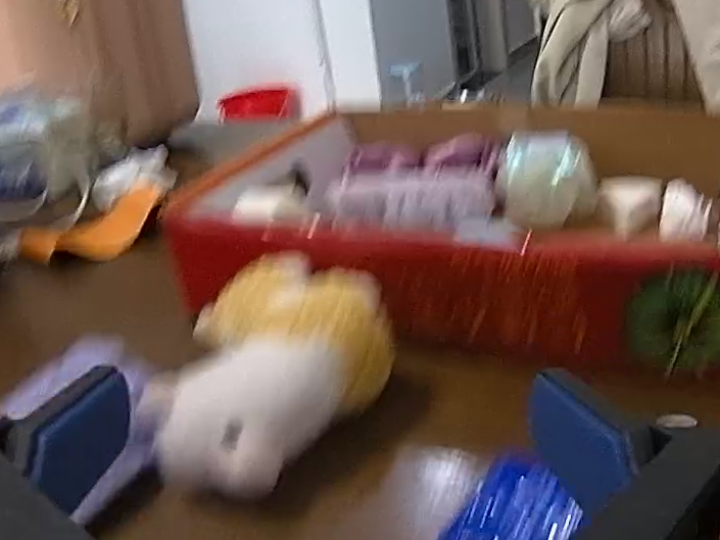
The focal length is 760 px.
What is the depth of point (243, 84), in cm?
339.7
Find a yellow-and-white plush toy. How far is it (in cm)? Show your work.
Location: (298, 346)
Endpoints: (159, 465), (372, 279)
Size in the image = sqrt((372 - 159)^2 + (465 - 279)^2) = 283 px
True size: about 12.4 cm
Distance = focal length * true size / size in the image = 760 * 12.4 / 283 = 33.3 cm
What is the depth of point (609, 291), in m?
0.32
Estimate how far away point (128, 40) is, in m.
0.76
